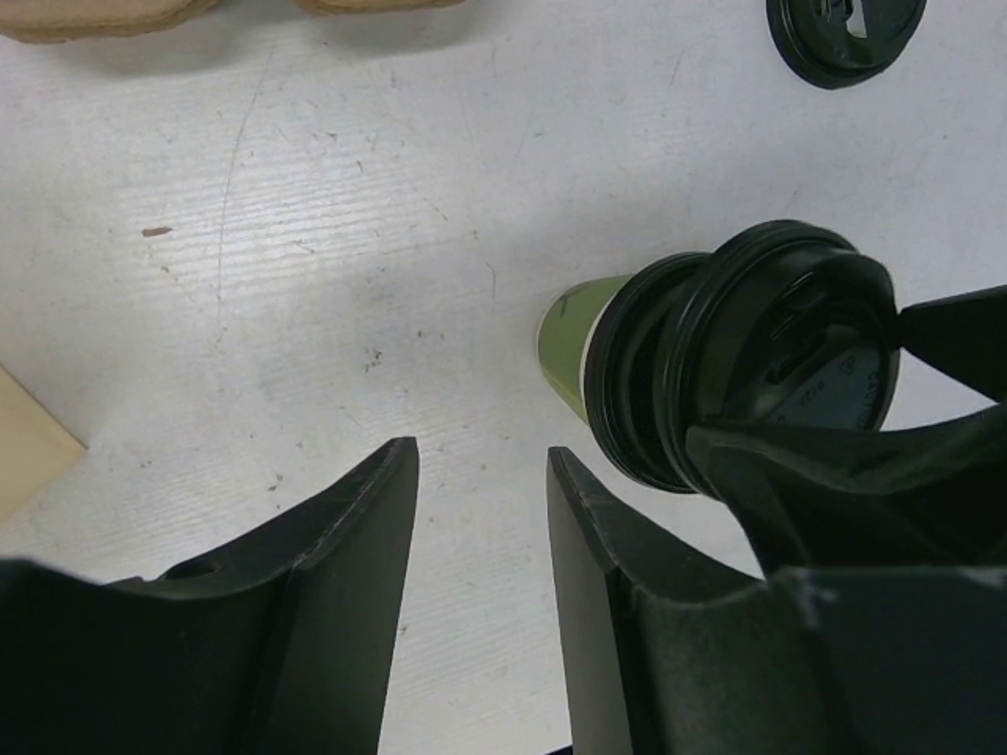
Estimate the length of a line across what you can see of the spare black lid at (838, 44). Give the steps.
Actual span ≈ 7.1 cm
Opposite edges: (776, 44), (907, 44)
Apparent span = 907 - 776 = 131 px
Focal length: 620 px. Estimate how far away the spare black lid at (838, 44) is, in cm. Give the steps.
Distance from the camera = focal length · actual span / apparent span = 620 · 7.1 / 131 = 33.6 cm
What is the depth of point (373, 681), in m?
0.107
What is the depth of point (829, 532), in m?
0.121
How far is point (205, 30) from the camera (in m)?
0.266
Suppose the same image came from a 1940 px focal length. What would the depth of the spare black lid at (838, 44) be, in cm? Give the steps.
Distance from the camera = focal length · actual span / apparent span = 1940 · 7.1 / 131 = 105.1 cm
